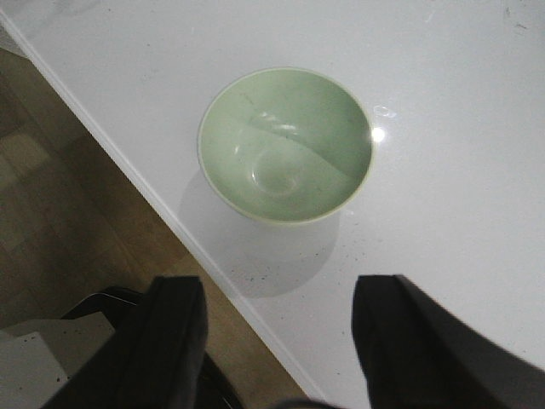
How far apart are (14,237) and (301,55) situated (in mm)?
1023

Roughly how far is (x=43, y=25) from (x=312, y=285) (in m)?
0.371

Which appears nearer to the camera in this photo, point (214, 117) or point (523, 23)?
point (214, 117)

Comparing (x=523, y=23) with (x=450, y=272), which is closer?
(x=450, y=272)

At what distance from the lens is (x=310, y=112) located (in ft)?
1.169

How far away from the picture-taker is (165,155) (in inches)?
14.88

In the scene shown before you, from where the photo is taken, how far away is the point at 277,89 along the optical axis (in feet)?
1.136

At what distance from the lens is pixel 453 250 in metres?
0.349

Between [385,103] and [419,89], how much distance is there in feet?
0.125

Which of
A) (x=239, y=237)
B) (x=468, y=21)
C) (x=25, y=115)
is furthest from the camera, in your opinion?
(x=25, y=115)

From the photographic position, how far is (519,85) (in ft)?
1.347

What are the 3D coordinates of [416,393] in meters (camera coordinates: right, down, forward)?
(0.027, 0.036, 0.076)

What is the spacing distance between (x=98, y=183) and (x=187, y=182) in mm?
904

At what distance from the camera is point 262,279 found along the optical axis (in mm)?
339

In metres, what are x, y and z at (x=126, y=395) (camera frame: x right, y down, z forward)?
(-0.024, 0.034, 0.072)

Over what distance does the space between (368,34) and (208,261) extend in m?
0.280

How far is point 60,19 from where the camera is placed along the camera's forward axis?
1.416ft

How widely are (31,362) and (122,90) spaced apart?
1.478 ft

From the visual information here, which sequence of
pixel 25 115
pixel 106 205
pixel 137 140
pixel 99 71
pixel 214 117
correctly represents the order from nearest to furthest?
1. pixel 214 117
2. pixel 137 140
3. pixel 99 71
4. pixel 106 205
5. pixel 25 115

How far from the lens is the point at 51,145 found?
1217 millimetres

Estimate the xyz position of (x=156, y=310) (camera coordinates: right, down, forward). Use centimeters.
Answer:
(-2.6, 2.6, 9.5)

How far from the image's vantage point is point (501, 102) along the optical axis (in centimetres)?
40.3

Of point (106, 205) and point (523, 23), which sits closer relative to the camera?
point (523, 23)
